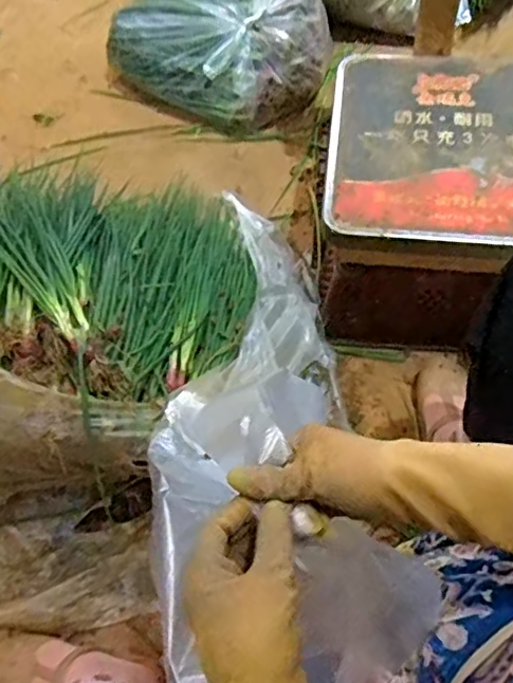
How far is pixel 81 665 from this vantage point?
27.14 inches

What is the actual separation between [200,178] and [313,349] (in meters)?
0.478

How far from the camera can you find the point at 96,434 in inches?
25.30

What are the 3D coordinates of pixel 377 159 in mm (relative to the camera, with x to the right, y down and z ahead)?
(163, -246, 809)

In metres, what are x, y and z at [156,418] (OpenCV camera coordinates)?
(-0.109, 0.083, 0.654)

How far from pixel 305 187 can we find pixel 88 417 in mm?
617

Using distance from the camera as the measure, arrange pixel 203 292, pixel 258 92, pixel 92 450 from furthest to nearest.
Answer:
pixel 258 92 > pixel 203 292 > pixel 92 450

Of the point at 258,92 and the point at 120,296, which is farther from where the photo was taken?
the point at 258,92

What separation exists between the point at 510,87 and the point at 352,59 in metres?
0.227

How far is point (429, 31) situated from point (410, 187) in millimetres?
316

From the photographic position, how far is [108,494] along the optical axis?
2.706 feet

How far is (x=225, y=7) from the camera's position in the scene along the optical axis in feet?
3.466

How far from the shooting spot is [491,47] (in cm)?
121.4

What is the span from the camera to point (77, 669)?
0.681 m

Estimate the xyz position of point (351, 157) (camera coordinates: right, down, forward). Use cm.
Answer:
(12.9, -25.0, 81.2)

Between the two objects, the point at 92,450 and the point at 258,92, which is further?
the point at 258,92

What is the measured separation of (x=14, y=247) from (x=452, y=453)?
56.8 cm

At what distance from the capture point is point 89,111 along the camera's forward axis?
120.7 cm

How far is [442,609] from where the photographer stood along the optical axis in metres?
0.425

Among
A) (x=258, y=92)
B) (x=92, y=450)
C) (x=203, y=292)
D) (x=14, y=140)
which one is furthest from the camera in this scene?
(x=14, y=140)

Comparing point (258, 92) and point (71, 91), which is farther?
point (71, 91)

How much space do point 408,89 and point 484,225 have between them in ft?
0.842

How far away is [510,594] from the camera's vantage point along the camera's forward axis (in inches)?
16.28
